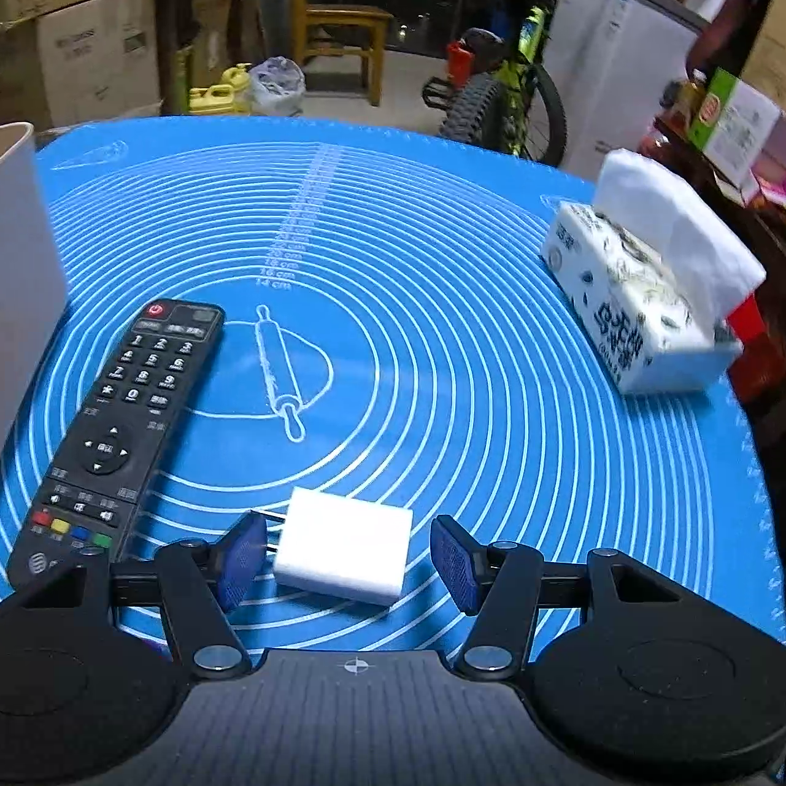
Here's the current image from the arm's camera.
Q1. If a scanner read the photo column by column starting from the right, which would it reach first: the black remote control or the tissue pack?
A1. The tissue pack.

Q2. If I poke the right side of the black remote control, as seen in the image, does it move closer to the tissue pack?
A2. No.

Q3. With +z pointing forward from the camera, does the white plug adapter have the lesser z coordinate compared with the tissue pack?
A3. Yes.

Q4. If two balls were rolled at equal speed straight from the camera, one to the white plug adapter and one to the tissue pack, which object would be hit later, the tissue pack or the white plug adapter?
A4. The tissue pack.

